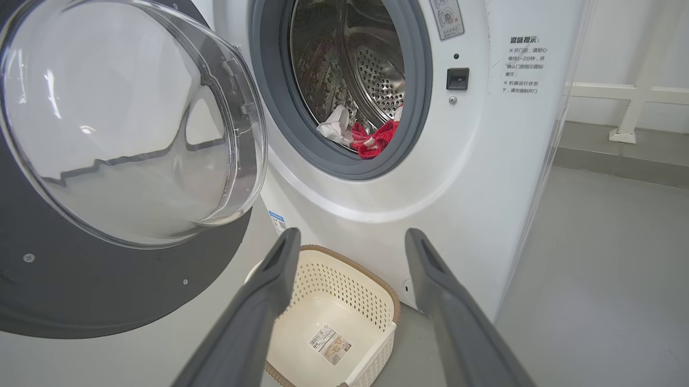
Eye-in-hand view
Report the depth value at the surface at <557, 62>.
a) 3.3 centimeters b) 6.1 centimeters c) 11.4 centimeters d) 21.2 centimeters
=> d)
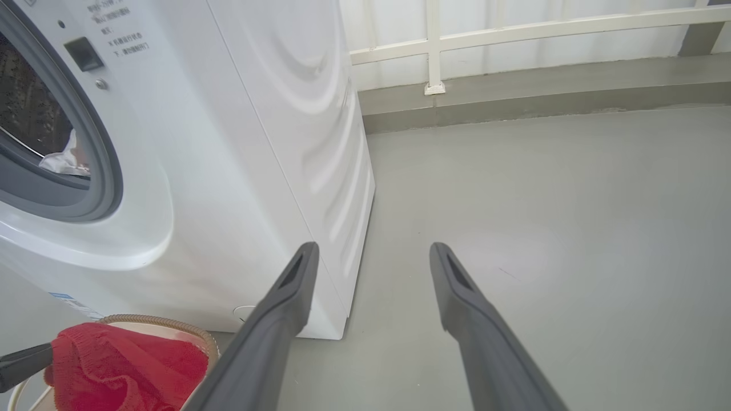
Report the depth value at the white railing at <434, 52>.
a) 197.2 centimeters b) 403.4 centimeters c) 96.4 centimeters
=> c)
